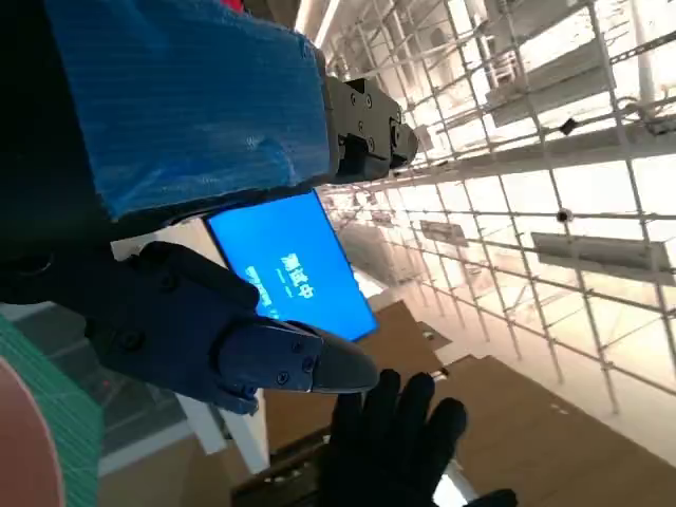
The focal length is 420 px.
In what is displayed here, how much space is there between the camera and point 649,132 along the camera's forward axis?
7.268 ft

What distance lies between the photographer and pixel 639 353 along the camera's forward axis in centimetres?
292.8

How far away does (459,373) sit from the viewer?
3.608m

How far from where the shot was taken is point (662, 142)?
2.173m

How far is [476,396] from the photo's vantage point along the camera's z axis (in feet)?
10.729

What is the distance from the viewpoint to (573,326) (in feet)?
11.345

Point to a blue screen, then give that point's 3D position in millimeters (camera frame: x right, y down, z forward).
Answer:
(290, 265), at (-148, 31, 1346)

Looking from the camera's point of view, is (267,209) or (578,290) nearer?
(267,209)

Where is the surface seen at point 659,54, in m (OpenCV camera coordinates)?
(1.652, -1.033, 2.102)

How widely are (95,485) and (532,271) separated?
3.885 meters

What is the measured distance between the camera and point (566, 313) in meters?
3.512

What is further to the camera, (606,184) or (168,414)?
(606,184)

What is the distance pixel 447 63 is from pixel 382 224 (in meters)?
2.769

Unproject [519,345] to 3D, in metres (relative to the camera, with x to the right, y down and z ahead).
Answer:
(1.787, 0.879, 4.038)

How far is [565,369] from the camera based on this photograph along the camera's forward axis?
340.7 centimetres

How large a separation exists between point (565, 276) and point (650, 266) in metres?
0.825

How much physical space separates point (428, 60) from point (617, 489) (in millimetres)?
3658

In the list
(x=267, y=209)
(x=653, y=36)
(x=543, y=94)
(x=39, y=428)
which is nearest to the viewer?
(x=39, y=428)
